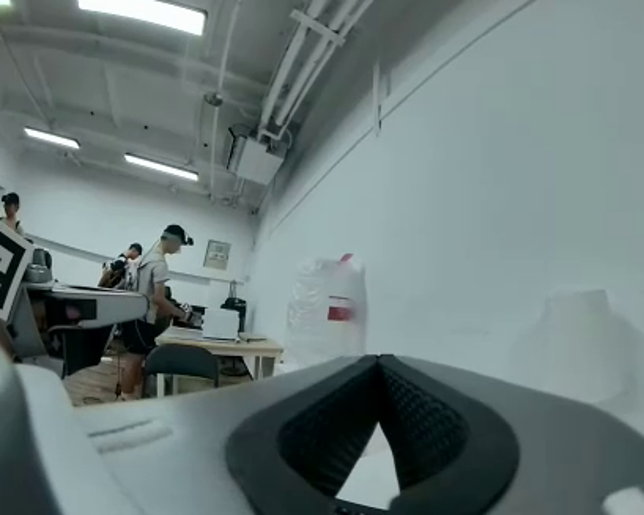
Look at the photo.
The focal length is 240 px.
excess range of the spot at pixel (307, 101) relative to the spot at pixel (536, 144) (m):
2.22
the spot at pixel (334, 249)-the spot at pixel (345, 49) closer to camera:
spot at pixel (334, 249)
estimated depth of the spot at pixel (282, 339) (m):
2.20
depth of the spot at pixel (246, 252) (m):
5.31
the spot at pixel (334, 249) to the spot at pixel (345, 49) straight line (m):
2.10
